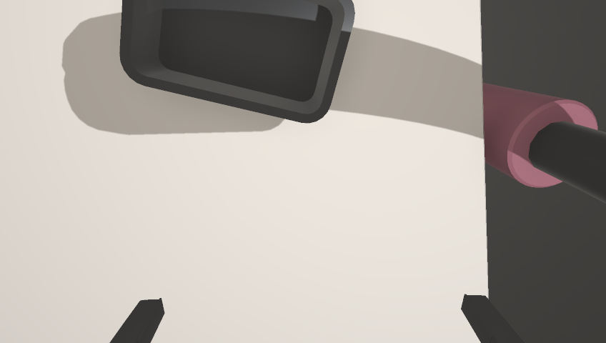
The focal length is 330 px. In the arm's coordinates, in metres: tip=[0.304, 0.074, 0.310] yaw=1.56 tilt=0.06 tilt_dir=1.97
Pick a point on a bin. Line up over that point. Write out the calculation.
Bin: pixel (240, 51)
Spot straight below the gripper: (292, 135)
Offset right in the image ≈ -0.043 m
Offset up in the image ≈ 0.078 m
Image right, in the arm's axes = (cos(yaw), sin(yaw)) = (cos(1.56), sin(1.56)) = (0.011, 1.000)
Image up, in the arm's axes = (-sin(yaw), cos(yaw)) = (-1.000, 0.011)
Move = offset right × image right + offset up × image up = -0.043 × (0.011, 1.000) + 0.078 × (-1.000, 0.011) = (-0.078, -0.042) m
Target = tip + move = (0.304, 0.074) + (-0.078, -0.042) = (0.226, 0.032) m
Distance to move = √((-0.078)² + (-0.042)²) = 0.089 m
Lined up to begin with (within 0.02 m)? 0.089 ≥ 0.02, so no
